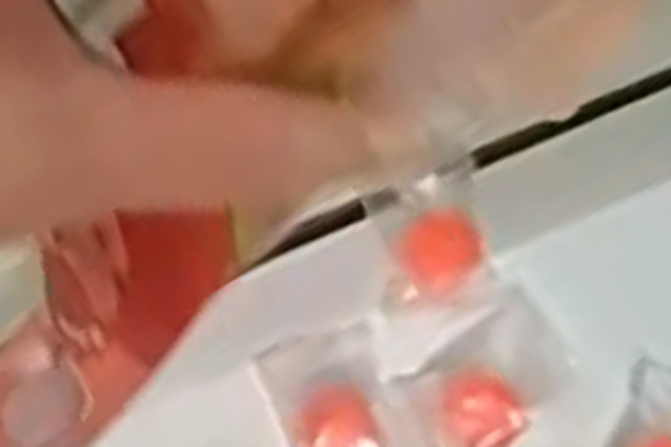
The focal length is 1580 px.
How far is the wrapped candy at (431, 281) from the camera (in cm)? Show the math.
Opposite edges: (382, 186), (427, 368)
Physical size ≈ 5.0 cm
Size in the image = √((427 - 382)² + (368 - 186)²) = 187 px
Distance from the camera = focal length × physical size / size in the image = 1580 × 5.0 / 187 = 42.2 cm
